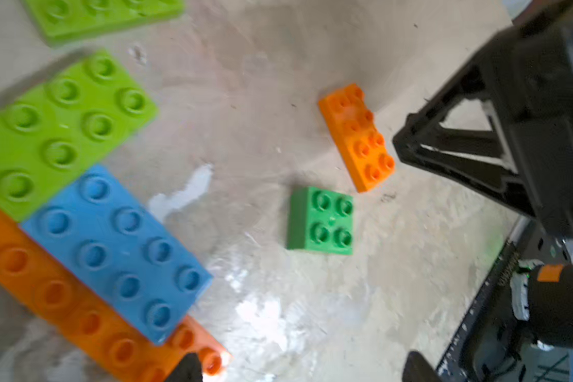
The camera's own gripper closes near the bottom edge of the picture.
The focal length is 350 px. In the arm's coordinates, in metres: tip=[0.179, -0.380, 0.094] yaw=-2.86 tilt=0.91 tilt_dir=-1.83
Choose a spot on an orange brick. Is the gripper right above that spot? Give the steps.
Orange brick: pixel (370, 163)
Spot straight below the gripper: (214, 338)
Gap right in the picture ≈ 0.099 m
Gap up in the picture ≈ 0.092 m
Picture right, in the arm's axes = (cos(yaw), sin(yaw)) = (cos(-2.86), sin(-2.86)) = (-0.961, -0.278)
Picture up, in the arm's axes = (-sin(yaw), cos(yaw)) = (0.278, -0.961)
Move = gap right × picture right + gap up × picture up = 0.099 × (-0.961, -0.278) + 0.092 × (0.278, -0.961) = (-0.070, -0.116) m
Goal = tip + move = (0.179, -0.380) + (-0.070, -0.116) = (0.109, -0.496) m
Distance to move = √((-0.070)² + (-0.116)²) = 0.135 m
Lined up (within 0.02 m)? 0.135 ≥ 0.02, so no
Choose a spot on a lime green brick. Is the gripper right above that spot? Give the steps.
Lime green brick: pixel (27, 150)
Spot straight below the gripper: (214, 338)
Gap right in the picture ≈ -0.076 m
Gap up in the picture ≈ 0.065 m
Picture right, in the arm's axes = (cos(yaw), sin(yaw)) = (cos(-2.86), sin(-2.86)) = (-0.961, -0.278)
Picture up, in the arm's axes = (-sin(yaw), cos(yaw)) = (0.278, -0.961)
Move = gap right × picture right + gap up × picture up = -0.076 × (-0.961, -0.278) + 0.065 × (0.278, -0.961) = (0.091, -0.041) m
Goal = tip + move = (0.179, -0.380) + (0.091, -0.041) = (0.270, -0.421) m
Distance to move = √(0.091² + (-0.041)²) = 0.100 m
Lined up (within 0.02 m)? 0.100 ≥ 0.02, so no
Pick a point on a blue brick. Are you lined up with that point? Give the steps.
Blue brick: pixel (92, 226)
Spot straight below the gripper: (214, 338)
Gap right in the picture ≈ -0.054 m
Gap up in the picture ≈ 0.042 m
Picture right, in the arm's axes = (cos(yaw), sin(yaw)) = (cos(-2.86), sin(-2.86)) = (-0.961, -0.278)
Picture up, in the arm's axes = (-sin(yaw), cos(yaw)) = (0.278, -0.961)
Move = gap right × picture right + gap up × picture up = -0.054 × (-0.961, -0.278) + 0.042 × (0.278, -0.961) = (0.064, -0.025) m
Goal = tip + move = (0.179, -0.380) + (0.064, -0.025) = (0.243, -0.405) m
Distance to move = √(0.064² + (-0.025)²) = 0.069 m
Lined up (within 0.02 m)? 0.069 ≥ 0.02, so no
